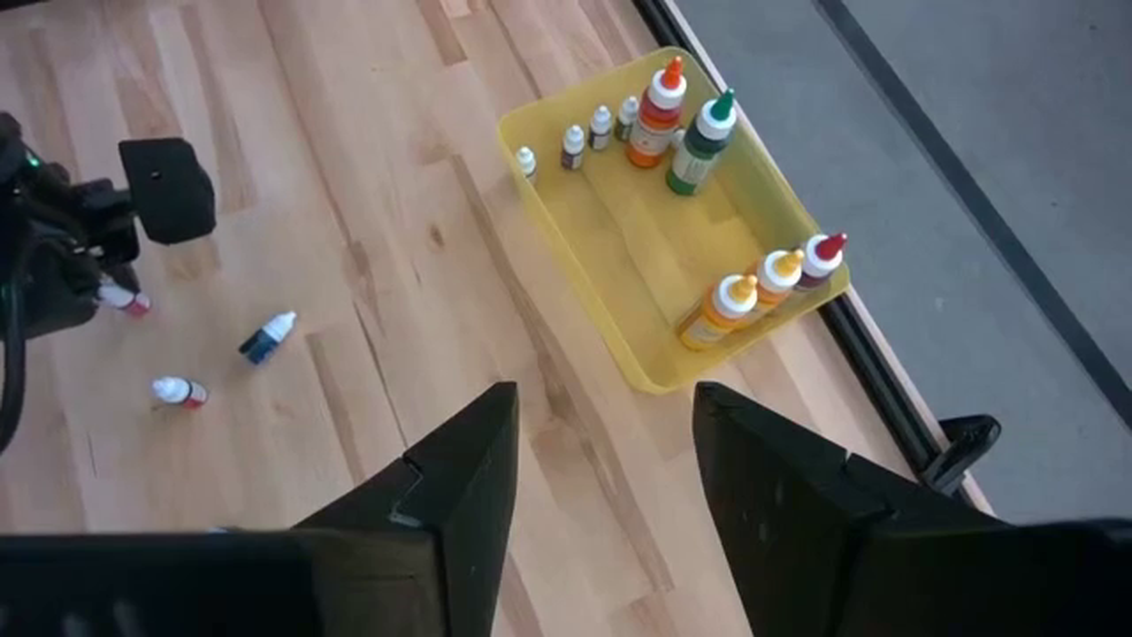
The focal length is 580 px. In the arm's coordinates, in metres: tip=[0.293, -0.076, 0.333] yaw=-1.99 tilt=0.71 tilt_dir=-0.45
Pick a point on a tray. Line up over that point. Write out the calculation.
Tray: at (623, 266)
Spot straight below the gripper: (563, 495)
Error right in the picture ≈ 0.053 m
Error up in the picture ≈ 0.189 m
Picture right, in the arm's axes = (cos(yaw), sin(yaw)) = (cos(-1.99), sin(-1.99)) = (-0.407, -0.913)
Picture up, in the arm's axes = (-sin(yaw), cos(yaw)) = (0.913, -0.407)
Move = error right × picture right + error up × picture up = 0.053 × (-0.407, -0.913) + 0.189 × (0.913, -0.407) = (0.151, -0.125) m
Goal = tip + move = (0.293, -0.076) + (0.151, -0.125) = (0.444, -0.201) m
Length of the move = √(0.151² + (-0.125)²) = 0.196 m
Lined up to begin with (within 0.02 m)? 0.196 ≥ 0.02, so no
